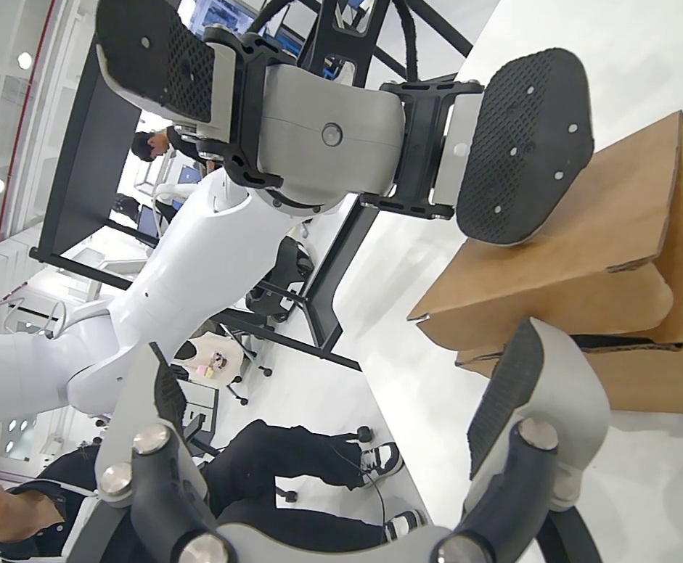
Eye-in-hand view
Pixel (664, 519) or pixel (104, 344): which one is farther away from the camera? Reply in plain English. Pixel (104, 344) is deeper.
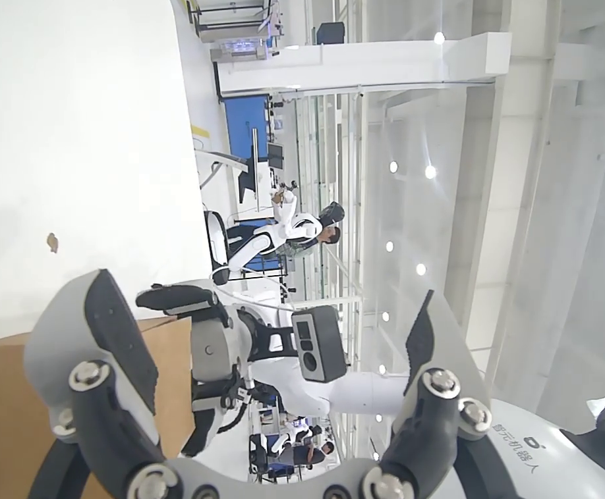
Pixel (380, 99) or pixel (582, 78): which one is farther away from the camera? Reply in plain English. Pixel (380, 99) is deeper.
